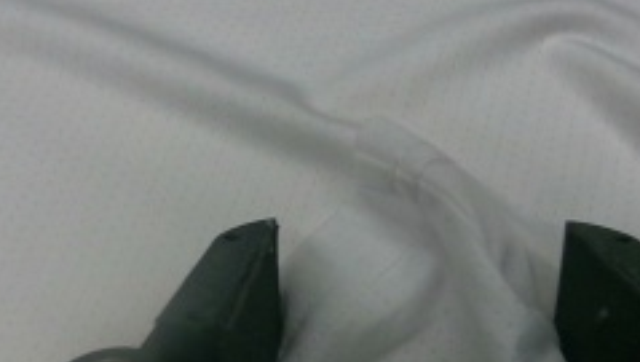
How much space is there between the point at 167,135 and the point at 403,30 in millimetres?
61

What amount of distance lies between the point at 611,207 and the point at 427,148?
35mm

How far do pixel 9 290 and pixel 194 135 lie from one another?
5.1cm

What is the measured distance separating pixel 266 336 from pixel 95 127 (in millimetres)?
79

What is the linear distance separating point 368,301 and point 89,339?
0.163ft

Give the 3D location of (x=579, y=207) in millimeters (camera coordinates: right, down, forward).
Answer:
(46, 5, 100)

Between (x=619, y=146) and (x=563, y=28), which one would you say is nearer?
(x=619, y=146)

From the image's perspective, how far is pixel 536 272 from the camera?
0.316 ft

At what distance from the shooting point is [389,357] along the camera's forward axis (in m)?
0.09

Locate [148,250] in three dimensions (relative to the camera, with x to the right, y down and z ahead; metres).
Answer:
(-0.031, 0.013, 0.110)

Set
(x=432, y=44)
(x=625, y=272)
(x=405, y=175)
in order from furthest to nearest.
(x=432, y=44)
(x=405, y=175)
(x=625, y=272)

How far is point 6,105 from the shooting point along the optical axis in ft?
0.48

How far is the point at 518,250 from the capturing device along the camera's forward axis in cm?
9.8

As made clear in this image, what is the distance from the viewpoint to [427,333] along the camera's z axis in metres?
0.09

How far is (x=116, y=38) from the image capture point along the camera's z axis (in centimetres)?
14.8

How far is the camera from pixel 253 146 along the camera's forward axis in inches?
4.69

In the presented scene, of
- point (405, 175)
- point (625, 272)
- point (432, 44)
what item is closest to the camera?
point (625, 272)

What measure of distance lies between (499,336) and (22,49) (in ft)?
0.42

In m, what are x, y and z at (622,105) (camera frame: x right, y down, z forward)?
(0.068, -0.017, 0.127)

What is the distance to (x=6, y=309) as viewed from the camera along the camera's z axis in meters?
0.12

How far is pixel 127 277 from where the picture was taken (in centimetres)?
10.8

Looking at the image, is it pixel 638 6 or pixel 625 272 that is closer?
pixel 625 272

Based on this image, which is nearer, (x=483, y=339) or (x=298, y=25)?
(x=483, y=339)
